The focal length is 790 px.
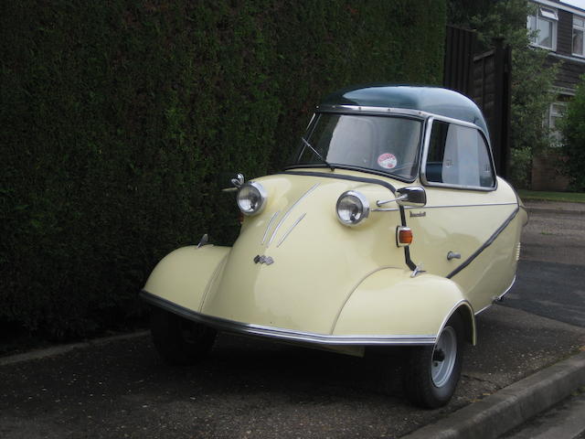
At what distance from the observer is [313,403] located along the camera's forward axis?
15.8ft

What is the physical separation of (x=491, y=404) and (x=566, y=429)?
1.83 feet

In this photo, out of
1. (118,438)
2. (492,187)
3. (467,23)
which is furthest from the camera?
(467,23)

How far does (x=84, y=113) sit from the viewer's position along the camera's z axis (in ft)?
18.9

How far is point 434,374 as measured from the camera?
4977mm

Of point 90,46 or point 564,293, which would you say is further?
point 564,293

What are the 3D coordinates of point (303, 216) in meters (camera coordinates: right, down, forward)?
(0.07, -0.02, 4.97)

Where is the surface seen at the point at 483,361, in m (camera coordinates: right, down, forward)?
(1.45, 1.08, 6.03)

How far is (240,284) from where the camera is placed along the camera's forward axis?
4.77 m

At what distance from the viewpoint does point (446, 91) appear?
6.18 m

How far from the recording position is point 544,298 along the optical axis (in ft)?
28.2

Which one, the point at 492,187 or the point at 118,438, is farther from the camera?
the point at 492,187

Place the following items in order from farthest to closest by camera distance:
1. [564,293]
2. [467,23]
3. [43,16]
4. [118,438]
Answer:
[467,23] → [564,293] → [43,16] → [118,438]

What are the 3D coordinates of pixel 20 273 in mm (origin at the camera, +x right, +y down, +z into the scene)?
(-1873, 375, 5465)

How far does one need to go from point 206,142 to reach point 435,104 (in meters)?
1.99

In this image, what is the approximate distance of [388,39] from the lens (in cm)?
893

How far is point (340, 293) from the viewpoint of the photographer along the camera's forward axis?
4641 millimetres

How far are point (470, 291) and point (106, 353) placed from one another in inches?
108

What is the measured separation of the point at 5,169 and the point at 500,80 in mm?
8451

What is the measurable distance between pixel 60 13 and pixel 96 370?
8.17 feet

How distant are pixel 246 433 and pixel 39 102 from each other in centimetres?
272

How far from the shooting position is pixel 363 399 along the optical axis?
4.95 meters
